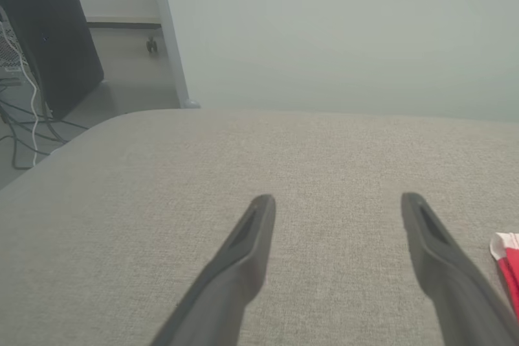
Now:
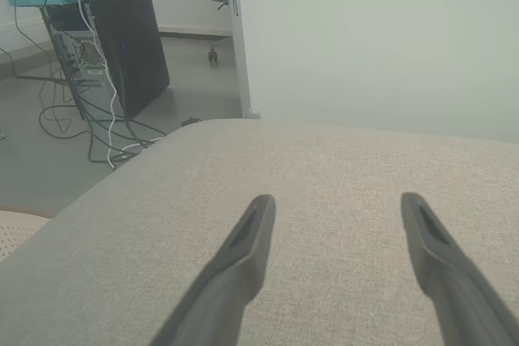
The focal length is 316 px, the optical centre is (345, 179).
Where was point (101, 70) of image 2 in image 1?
[20, 66]
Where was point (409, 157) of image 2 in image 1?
[351, 139]
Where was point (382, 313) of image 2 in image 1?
[314, 315]
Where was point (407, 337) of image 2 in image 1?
[341, 339]
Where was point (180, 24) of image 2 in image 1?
[113, 13]
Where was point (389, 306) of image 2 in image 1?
[322, 306]
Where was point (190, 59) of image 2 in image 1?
[126, 51]
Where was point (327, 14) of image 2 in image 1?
out of view
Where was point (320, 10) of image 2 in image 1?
out of view
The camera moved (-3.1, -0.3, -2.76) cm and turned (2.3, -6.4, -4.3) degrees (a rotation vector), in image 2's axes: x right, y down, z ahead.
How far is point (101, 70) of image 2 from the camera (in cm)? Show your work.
Match in image 1: (20, 66)
Lens distortion: too large to triangulate
Estimated depth ~ 121.7 cm
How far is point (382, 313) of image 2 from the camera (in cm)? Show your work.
Match in image 1: (314, 315)
Lens distortion: small
With the camera's turn undone = (314, 315) rotated by (-2.3, 6.4, 4.3) degrees = (338, 328)
Shift in x = 338 - 382 = -44 px
Pixels from centre = 338 - 345 = -7 px
Depth = (focal length * move right - pixels from centre * move ahead) / shift = (316 * (-3.1) - (-7) * (-2.76)) / (-44) = (-979.6 - 19.32) / (-44) = -998.92 / (-44) = 22.7 cm
